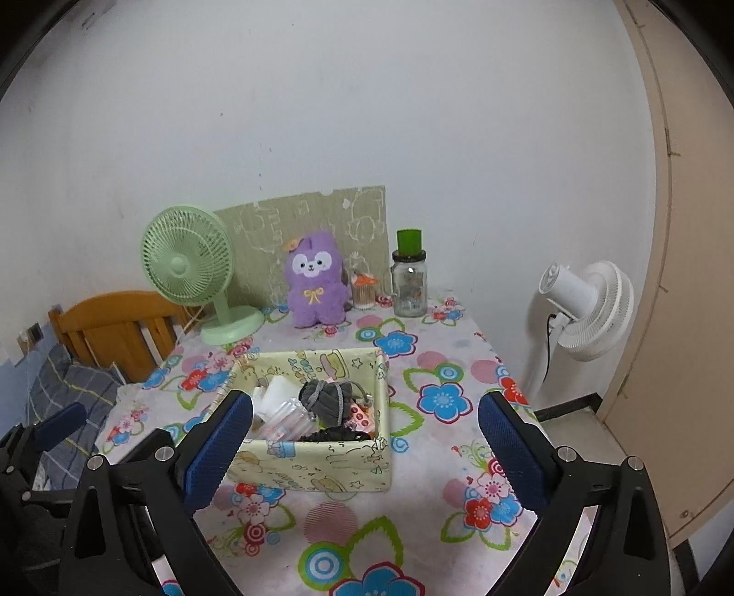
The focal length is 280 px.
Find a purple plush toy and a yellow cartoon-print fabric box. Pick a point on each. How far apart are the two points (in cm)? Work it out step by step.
Purple plush toy: pixel (314, 280), depth ≈ 60.1 cm
Yellow cartoon-print fabric box: pixel (321, 463), depth ≈ 23.6 cm
Offset across the image ≈ 22.3 cm
Depth offset = 60.1 - 23.6 = 36.5 cm
Straight-line distance = √(offset across the image² + depth offset²) = √(22.3² + 36.5²) = 42.8 cm
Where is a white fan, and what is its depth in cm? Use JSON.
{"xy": [583, 312], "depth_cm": 57.3}
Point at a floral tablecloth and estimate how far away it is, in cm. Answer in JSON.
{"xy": [436, 459], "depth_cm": 29.9}
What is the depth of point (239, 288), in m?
0.724
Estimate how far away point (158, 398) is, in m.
0.416
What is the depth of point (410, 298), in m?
0.599
